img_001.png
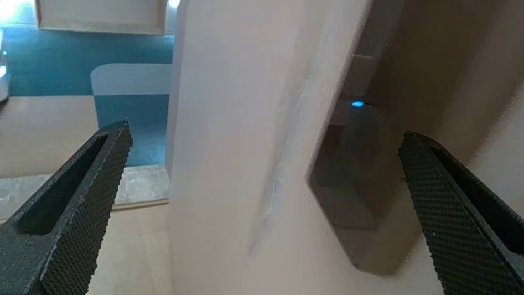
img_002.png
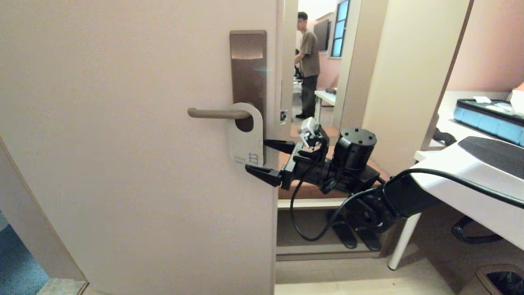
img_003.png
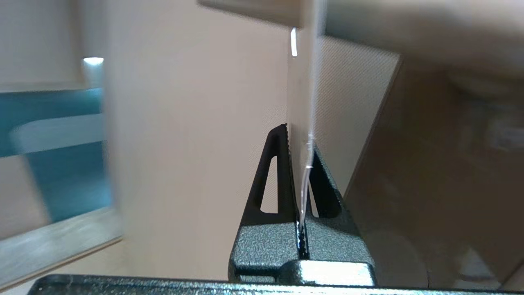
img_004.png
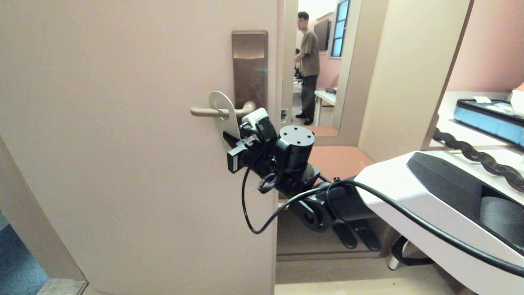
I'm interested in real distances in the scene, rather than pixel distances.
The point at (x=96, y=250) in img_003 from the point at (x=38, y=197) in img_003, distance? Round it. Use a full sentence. A string stretched from the point at (x=96, y=250) in img_003 to the point at (x=38, y=197) in img_003 would measure 46 cm.
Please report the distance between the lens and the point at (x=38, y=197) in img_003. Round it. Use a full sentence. The range from the camera to the point at (x=38, y=197) in img_003 is 125 cm.
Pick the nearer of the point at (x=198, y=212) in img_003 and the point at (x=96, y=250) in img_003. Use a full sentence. Between the point at (x=96, y=250) in img_003 and the point at (x=198, y=212) in img_003, the nearer to the camera turns out to be the point at (x=198, y=212) in img_003.
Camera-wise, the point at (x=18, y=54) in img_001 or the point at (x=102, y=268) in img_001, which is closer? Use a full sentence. Looking at the point at (x=18, y=54) in img_001 and the point at (x=102, y=268) in img_001, the camera sits closer to the point at (x=102, y=268) in img_001.
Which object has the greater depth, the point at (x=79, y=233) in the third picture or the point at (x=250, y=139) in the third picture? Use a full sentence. When the point at (x=79, y=233) in the third picture and the point at (x=250, y=139) in the third picture are compared by camera distance, the farther is the point at (x=79, y=233) in the third picture.
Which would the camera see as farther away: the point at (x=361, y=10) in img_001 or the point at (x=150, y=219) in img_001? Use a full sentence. As for the point at (x=361, y=10) in img_001 and the point at (x=150, y=219) in img_001, the farther away is the point at (x=150, y=219) in img_001.
